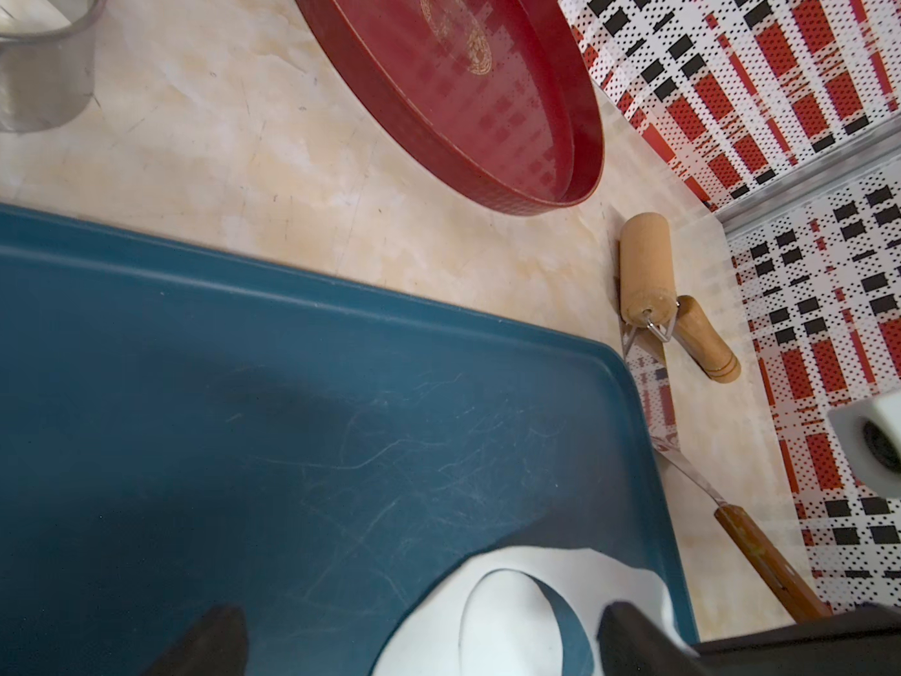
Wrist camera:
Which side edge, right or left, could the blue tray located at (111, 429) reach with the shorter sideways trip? left
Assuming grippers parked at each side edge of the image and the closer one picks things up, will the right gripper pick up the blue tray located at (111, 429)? no
